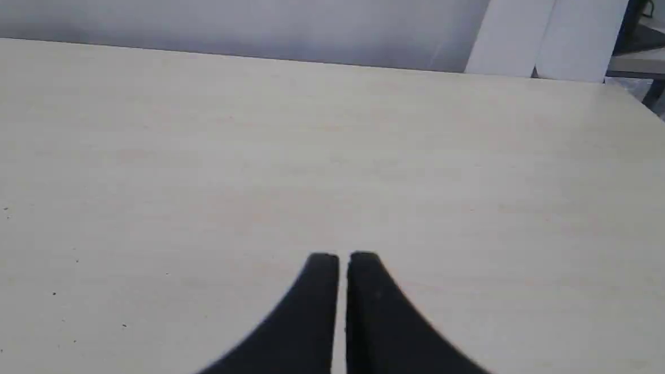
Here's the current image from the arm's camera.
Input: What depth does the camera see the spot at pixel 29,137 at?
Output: 46 centimetres
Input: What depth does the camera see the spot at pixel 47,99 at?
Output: 52 centimetres
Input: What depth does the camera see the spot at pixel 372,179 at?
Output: 47 centimetres
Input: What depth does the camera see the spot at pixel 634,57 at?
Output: 89 centimetres
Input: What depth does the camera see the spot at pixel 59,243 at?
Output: 36 centimetres
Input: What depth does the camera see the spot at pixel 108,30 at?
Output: 67 centimetres
